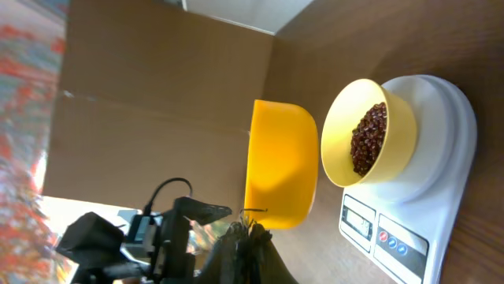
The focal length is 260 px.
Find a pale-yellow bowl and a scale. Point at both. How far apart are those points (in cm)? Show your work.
Pale-yellow bowl: pixel (363, 94), depth ≈ 29.8 cm
Scale: pixel (398, 215), depth ≈ 27.4 cm
Gap across the image ≈ 13.8 cm
Depth gap = 29.8 - 27.4 = 2.4 cm
Distance = sqrt(gap across the image^2 + depth gap^2) = sqrt(13.8^2 + 2.4^2) = 14.0 cm
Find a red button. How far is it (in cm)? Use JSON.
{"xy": [383, 236], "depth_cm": 29.3}
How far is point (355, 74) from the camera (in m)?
0.441
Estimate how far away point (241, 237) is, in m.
0.080
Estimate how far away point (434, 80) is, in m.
0.257
